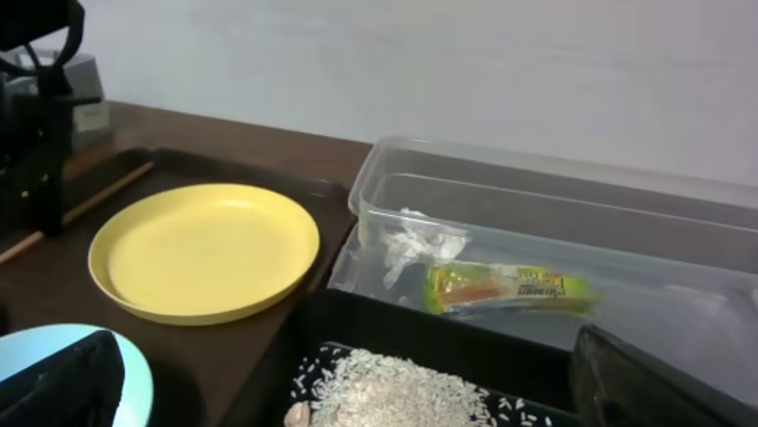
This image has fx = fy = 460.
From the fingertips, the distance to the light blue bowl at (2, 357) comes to 23.7 cm.
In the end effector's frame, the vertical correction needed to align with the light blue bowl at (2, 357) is 10.5 cm down.
